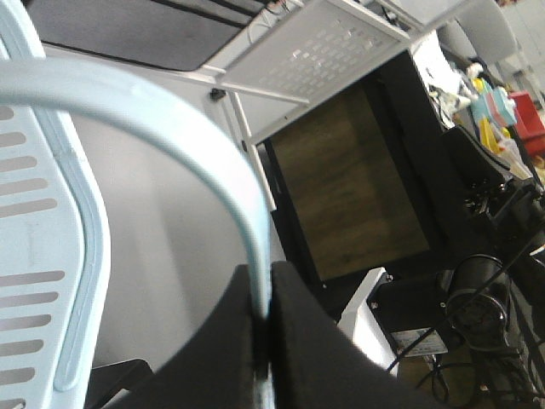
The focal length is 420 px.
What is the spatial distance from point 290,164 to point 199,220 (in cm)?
38.1

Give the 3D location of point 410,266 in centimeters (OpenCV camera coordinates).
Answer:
(43.5, 24.1, 124.6)

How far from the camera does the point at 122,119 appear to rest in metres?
0.076

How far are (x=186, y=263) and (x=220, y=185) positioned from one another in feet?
4.281

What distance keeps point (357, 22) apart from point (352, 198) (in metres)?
0.555

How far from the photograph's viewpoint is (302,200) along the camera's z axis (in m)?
1.505

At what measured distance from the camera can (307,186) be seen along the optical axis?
1.486 m

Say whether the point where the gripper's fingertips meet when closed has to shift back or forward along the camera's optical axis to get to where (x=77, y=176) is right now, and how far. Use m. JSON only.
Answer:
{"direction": "forward", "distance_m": 0.160}

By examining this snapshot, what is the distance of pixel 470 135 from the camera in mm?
444

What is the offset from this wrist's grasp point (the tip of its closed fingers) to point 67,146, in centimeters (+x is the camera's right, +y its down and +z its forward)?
(-12.2, -5.3, 14.9)

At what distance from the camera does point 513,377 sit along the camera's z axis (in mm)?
478

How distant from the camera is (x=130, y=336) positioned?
1.125 metres

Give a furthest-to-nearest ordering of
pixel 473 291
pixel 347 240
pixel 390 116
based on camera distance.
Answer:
pixel 347 240 → pixel 390 116 → pixel 473 291

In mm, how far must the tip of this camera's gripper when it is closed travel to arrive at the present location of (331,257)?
1358

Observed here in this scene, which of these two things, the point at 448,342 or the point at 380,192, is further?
the point at 380,192

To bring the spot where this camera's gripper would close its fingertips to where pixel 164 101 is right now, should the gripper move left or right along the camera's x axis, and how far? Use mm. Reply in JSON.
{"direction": "left", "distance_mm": 19}

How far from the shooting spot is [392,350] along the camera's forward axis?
0.538 metres

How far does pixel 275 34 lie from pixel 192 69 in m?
0.204

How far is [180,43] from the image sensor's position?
84.8 cm

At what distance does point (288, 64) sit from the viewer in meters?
1.115

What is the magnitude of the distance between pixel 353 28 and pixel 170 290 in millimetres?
883

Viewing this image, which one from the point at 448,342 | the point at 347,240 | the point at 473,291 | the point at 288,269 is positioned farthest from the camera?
the point at 347,240

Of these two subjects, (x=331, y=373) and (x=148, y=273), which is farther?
(x=148, y=273)

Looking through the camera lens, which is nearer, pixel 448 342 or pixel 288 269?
pixel 288 269

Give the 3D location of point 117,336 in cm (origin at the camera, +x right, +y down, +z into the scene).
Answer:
(-37.2, 39.4, 110.0)

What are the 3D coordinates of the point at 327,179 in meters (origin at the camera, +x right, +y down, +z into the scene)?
(0.221, -0.015, 1.430)

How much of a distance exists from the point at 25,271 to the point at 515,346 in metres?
0.484
